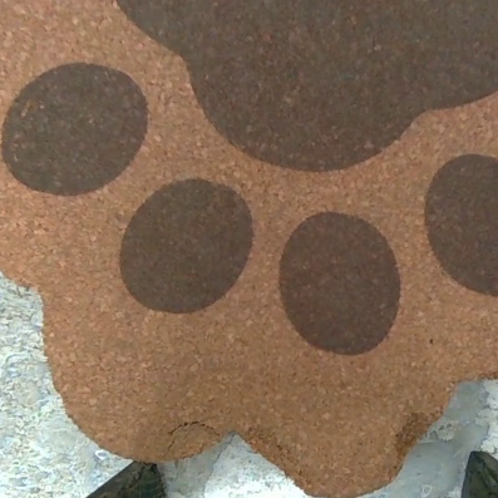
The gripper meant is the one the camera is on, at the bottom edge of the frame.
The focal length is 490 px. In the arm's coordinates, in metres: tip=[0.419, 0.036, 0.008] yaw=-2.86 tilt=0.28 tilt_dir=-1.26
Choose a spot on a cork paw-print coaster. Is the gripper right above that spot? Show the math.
Cork paw-print coaster: at (272, 238)
Spot straight below the gripper: (312, 481)
Gap right in the image ≈ -0.006 m
Gap up in the image ≈ 0.047 m
Image right, in the arm's axes = (cos(yaw), sin(yaw)) = (cos(-2.86), sin(-2.86)) = (-0.961, -0.278)
Image up, in the arm's axes = (-sin(yaw), cos(yaw)) = (0.278, -0.961)
Move = gap right × image right + gap up × image up = -0.006 × (-0.961, -0.278) + 0.047 × (0.278, -0.961) = (0.019, -0.043) m
Goal = tip + move = (0.419, 0.036) + (0.019, -0.043) = (0.438, -0.007) m
Length of the move = √(0.019² + (-0.043)²) = 0.047 m
Lined up (within 0.02 m)? 0.047 ≥ 0.02, so no
